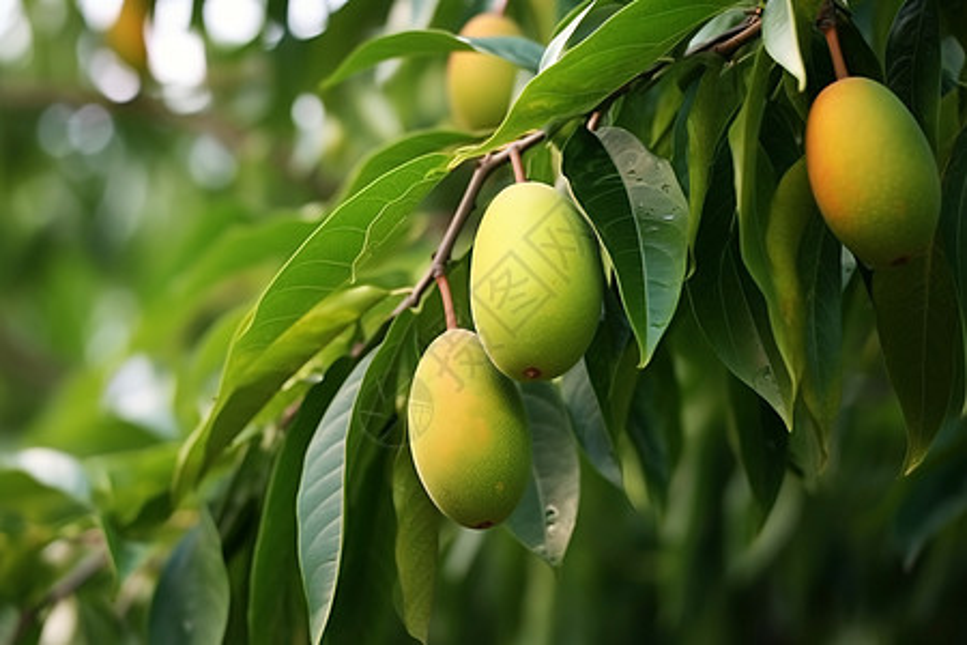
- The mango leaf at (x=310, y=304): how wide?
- Looks like 5 cm.
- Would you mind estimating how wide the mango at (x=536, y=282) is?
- About 6 cm across.
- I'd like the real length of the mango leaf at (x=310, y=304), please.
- I'd put the mango leaf at (x=310, y=304) at 24 cm.
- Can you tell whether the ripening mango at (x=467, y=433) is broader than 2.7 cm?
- yes
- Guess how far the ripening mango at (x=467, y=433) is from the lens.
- Estimated at 114 cm.
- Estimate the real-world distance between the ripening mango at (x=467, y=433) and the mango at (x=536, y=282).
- ~9 cm
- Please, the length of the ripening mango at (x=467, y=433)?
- About 10 cm, I think.
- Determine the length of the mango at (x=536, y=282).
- I make the mango at (x=536, y=282) about 10 cm.
